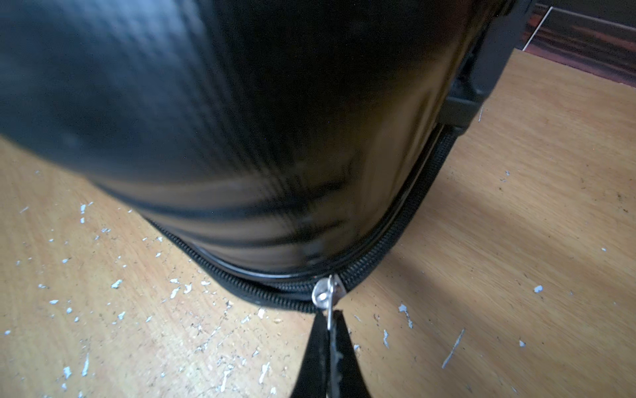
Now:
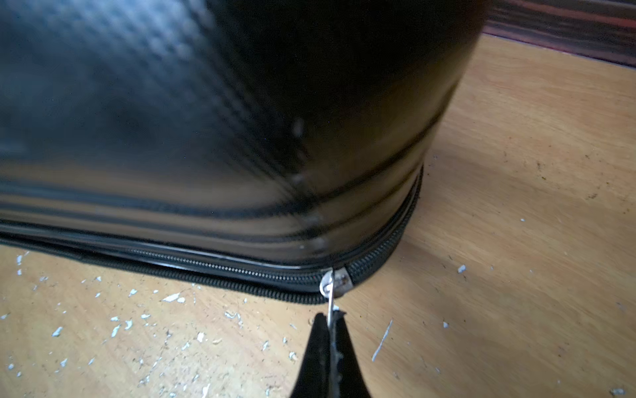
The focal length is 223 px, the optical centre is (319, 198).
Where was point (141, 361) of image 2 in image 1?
[199, 327]
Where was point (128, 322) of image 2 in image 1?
[188, 287]
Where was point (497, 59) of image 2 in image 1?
[570, 87]
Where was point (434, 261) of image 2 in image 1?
[508, 276]
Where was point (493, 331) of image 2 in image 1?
[574, 359]
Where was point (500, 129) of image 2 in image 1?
[575, 155]
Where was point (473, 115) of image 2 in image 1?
[546, 138]
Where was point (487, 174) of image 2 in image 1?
[563, 197]
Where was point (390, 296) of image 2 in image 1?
[461, 304]
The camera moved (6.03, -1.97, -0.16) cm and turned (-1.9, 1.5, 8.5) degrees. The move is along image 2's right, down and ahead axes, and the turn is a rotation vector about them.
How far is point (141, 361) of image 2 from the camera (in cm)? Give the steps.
In image 1: (199, 327)
Lens distortion: small, but non-square pixels can throw off triangulation
Depth ≈ 18.5 cm
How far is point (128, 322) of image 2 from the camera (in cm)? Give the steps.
In image 1: (188, 287)
Lens distortion: small, but non-square pixels can throw off triangulation
Depth ≈ 20.0 cm
